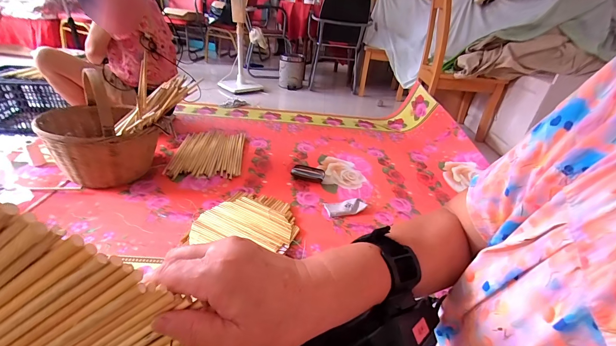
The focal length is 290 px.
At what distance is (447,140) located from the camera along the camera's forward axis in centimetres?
178.6

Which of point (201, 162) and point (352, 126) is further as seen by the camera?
point (352, 126)

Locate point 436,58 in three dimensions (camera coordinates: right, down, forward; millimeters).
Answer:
(1005, -894, 2233)

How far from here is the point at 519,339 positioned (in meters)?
0.20

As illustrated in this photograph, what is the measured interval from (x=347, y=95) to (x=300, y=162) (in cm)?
136.1

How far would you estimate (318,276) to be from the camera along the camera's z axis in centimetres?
20.9

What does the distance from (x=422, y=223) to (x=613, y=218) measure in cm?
15.3

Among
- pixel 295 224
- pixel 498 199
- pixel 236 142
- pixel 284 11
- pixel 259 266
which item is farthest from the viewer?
pixel 284 11

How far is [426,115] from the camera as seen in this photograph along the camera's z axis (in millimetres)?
1949

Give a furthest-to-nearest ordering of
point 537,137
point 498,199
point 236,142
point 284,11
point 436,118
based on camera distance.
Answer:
point 284,11, point 436,118, point 236,142, point 498,199, point 537,137

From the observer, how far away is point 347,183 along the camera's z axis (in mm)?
1391

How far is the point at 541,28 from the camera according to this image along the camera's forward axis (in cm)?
179.1

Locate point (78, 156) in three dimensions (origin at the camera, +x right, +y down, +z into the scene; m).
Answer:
(-0.823, -0.061, 1.023)

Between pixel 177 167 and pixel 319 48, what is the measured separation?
1.67 meters

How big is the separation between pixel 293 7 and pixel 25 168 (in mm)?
2095

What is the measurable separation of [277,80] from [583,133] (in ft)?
8.34

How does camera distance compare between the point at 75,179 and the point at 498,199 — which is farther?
the point at 75,179

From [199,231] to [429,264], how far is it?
857 millimetres

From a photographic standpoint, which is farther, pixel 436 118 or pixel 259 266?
pixel 436 118

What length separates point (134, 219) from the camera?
40.39 inches

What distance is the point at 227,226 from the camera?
102.1cm

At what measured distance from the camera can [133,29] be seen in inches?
50.92

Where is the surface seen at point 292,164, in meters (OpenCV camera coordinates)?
(-0.083, -0.044, 1.486)
